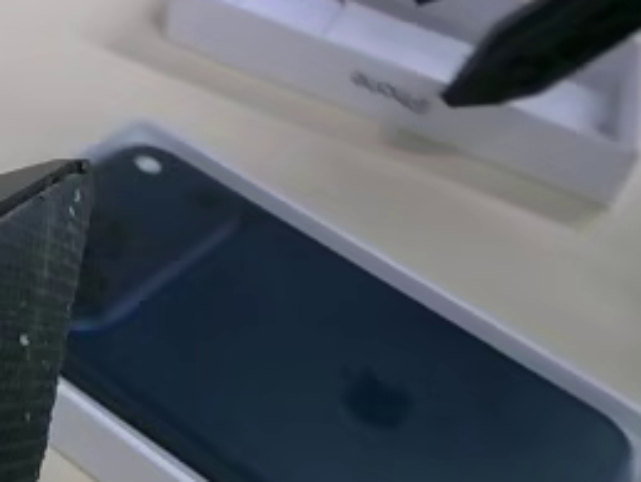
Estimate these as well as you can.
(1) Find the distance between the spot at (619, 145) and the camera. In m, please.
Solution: 0.331 m.
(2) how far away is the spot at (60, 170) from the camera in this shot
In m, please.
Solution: 0.096 m.
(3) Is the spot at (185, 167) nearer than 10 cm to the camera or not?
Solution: No.
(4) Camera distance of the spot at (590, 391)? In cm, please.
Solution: 25.8 cm.
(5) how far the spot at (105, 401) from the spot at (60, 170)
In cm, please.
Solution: 12.7 cm.
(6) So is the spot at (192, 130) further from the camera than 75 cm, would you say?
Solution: No.
